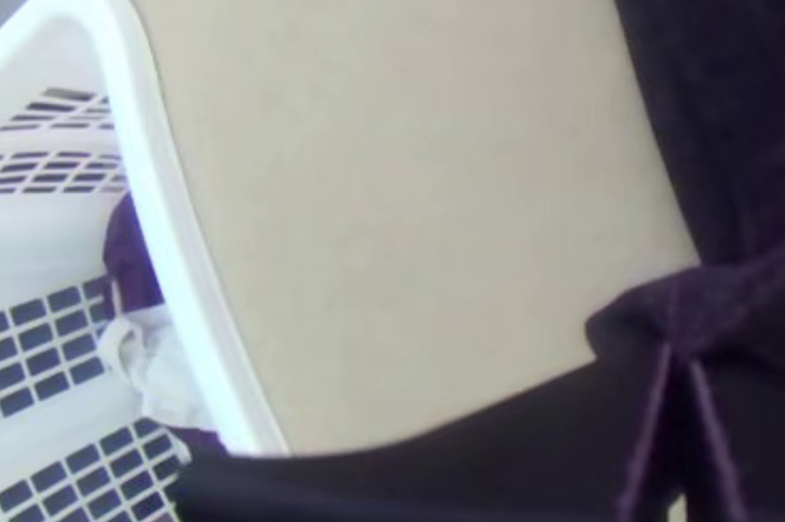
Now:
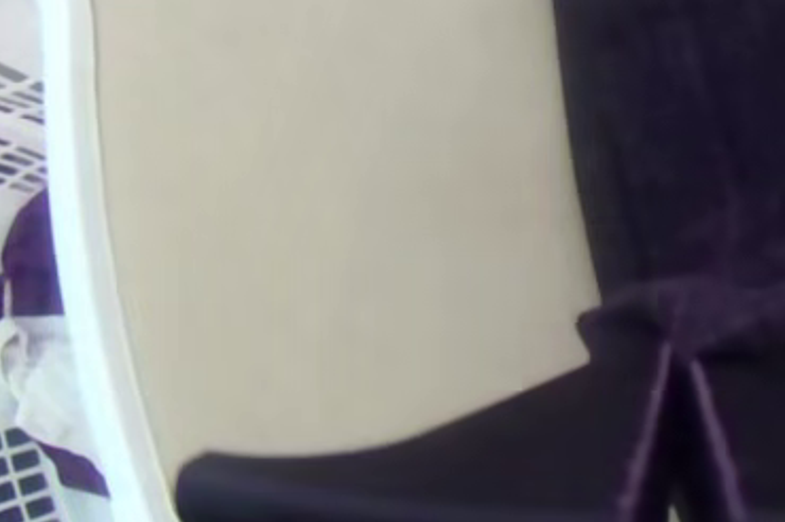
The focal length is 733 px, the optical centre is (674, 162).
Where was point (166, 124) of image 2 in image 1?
[238, 123]
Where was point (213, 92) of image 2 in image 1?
[278, 85]
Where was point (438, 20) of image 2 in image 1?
out of view
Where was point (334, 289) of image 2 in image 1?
[427, 258]
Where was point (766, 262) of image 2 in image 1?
out of view
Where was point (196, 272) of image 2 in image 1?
[292, 260]
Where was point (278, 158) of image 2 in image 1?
[353, 139]
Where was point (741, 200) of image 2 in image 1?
out of view
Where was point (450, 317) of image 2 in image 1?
[543, 270]
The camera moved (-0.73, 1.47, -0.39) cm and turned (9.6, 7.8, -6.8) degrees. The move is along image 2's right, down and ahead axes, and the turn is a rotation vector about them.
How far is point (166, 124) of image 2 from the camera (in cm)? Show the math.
Same point in image 1: (238, 123)
Lens distortion: too large to triangulate
Depth by eye ≈ 19.9 cm
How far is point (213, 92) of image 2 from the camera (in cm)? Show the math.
Same point in image 1: (278, 85)
Lens distortion: too large to triangulate
Depth by eye ≈ 20.0 cm
